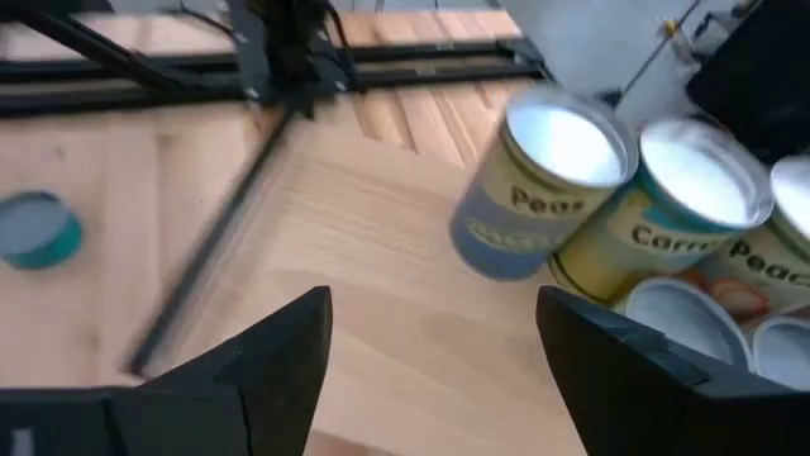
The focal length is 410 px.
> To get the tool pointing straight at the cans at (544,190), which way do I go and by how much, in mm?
56 to the right, then 6 up
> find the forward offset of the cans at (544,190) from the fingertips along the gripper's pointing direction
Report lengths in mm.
90
